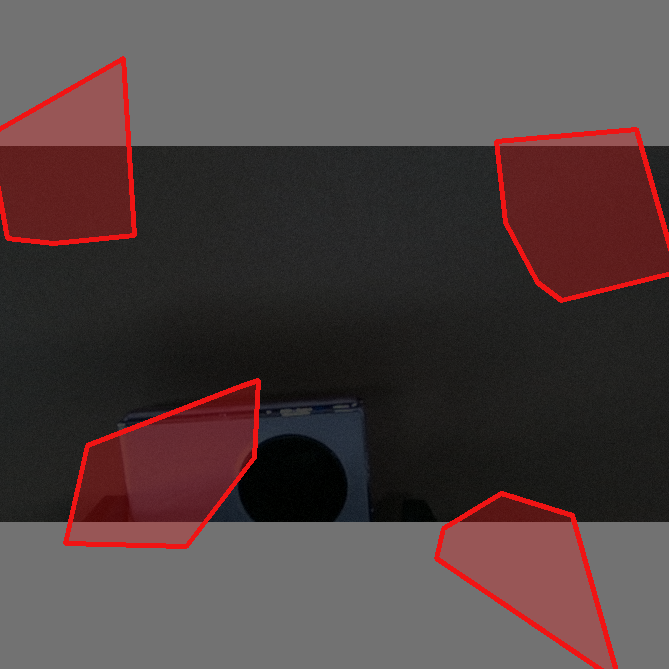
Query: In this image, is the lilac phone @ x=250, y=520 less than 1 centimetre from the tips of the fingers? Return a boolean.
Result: False
